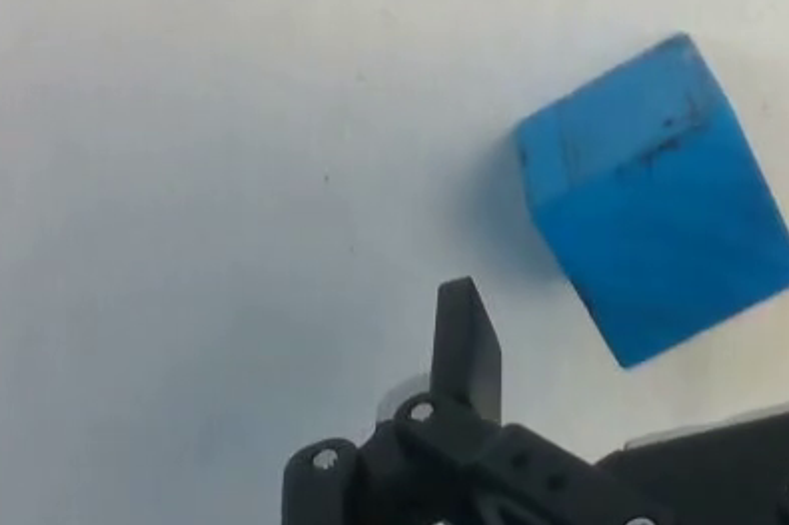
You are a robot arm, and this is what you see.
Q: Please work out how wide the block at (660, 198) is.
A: 4.6 centimeters.
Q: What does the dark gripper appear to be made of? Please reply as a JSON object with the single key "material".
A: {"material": "plastic"}
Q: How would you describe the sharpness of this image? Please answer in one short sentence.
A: The image is somewhat soft and lacks fine detail.
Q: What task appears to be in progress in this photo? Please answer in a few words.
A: Possibly reaching for a blue block.
